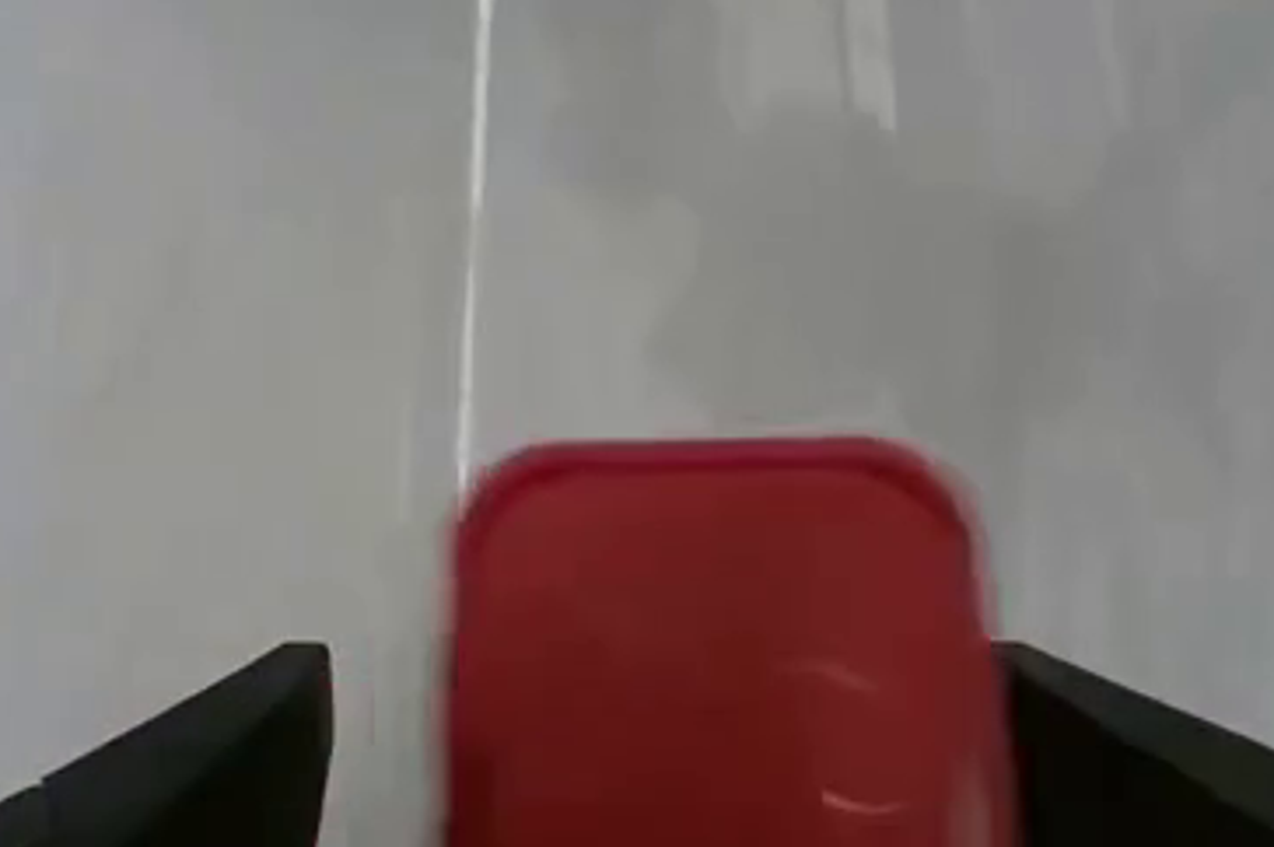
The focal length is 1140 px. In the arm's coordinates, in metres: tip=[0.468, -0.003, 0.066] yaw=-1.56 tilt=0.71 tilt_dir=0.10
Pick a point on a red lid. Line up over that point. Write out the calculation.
Red lid: pixel (719, 722)
Where the gripper would land: (656, 687)
Error right in the image ≈ 0.005 m
Error up in the image ≈ -0.006 m
Image right, in the arm's axes = (cos(yaw), sin(yaw)) = (cos(-1.56), sin(-1.56)) = (0.011, -1.000)
Image up, in the arm's axes = (-sin(yaw), cos(yaw)) = (1.000, 0.011)
Move = error right × image right + error up × image up = 0.005 × (0.011, -1.000) + (-0.006) × (1.000, 0.011) = (-0.006, -0.005) m
Goal = tip + move = (0.468, -0.003) + (-0.006, -0.005) = (0.462, -0.008) m
Length of the move = √((-0.006)² + (-0.005)²) = 0.008 m
Lined up before the move (within 0.02 m)? 0.008 < 0.02, so yes
